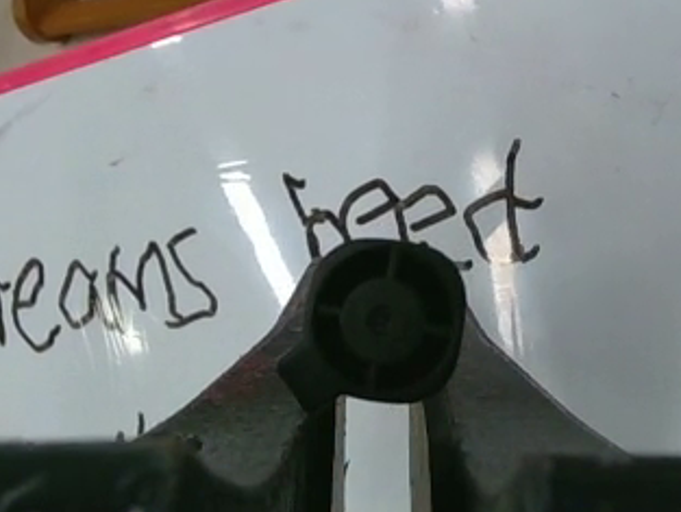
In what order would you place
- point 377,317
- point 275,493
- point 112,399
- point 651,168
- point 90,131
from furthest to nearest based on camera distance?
point 112,399 > point 90,131 > point 651,168 > point 377,317 > point 275,493

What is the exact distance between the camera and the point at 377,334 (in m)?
0.090

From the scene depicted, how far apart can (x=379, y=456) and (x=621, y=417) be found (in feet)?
0.220

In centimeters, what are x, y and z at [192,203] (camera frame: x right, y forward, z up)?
(-4.1, 24.3, 1.5)

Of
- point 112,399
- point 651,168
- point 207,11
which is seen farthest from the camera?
point 112,399

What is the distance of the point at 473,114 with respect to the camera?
205 millimetres

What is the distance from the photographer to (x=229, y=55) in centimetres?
22.6

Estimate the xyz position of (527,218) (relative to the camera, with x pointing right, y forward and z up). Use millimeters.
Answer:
(46, 207, 9)

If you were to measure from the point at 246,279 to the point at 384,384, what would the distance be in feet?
0.511

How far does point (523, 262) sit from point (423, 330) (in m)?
0.125

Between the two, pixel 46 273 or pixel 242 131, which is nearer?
pixel 242 131

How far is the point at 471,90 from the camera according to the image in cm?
20.4

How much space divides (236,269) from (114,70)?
66 mm

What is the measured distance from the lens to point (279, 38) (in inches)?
8.64

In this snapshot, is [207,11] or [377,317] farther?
[207,11]

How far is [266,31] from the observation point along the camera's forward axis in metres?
0.220

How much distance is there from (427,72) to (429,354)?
0.424 ft

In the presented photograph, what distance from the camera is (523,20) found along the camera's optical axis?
194 mm

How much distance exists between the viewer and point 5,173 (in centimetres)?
26.6

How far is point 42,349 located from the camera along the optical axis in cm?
27.8

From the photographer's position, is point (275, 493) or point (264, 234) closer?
point (275, 493)

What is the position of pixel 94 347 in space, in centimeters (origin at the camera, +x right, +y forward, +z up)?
(-7.4, 27.0, -2.7)
